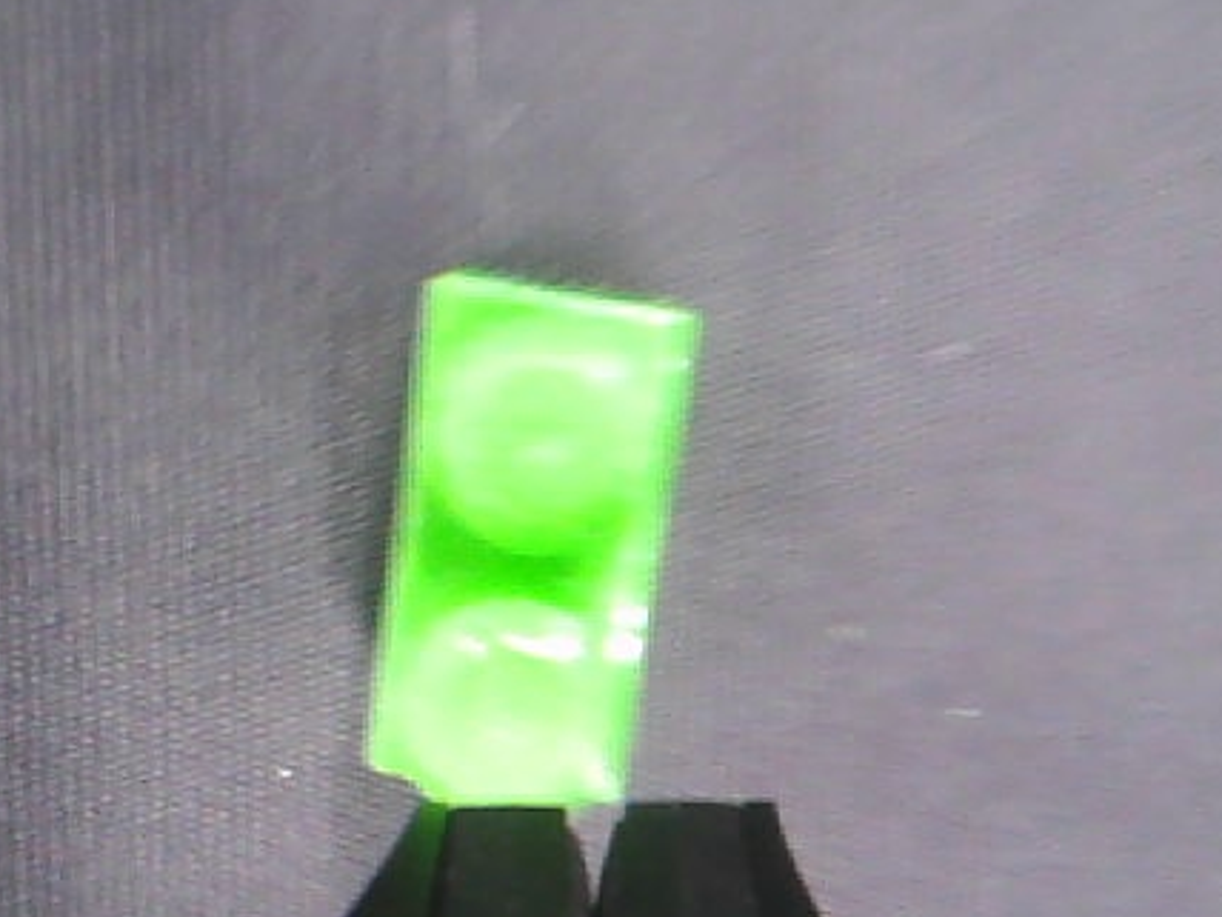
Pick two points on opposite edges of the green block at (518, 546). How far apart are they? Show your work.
Physical size ≈ 3.0 cm
Endpoints: (391, 528), (657, 566)
Size in pixels = √((657 − 391)² + (566 − 528)²) = 269 px
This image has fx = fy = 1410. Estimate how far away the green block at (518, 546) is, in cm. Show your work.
Distance from the camera = focal length × physical size / size in pixels = 1410 × 3.0 / 269 = 15.7 cm
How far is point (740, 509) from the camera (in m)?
0.197
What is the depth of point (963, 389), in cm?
19.2
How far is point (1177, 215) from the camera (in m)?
0.186
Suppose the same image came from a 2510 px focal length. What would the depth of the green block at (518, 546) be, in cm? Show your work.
Distance from the camera = focal length × physical size / size in pixels = 2510 × 3.0 / 269 = 28.0 cm
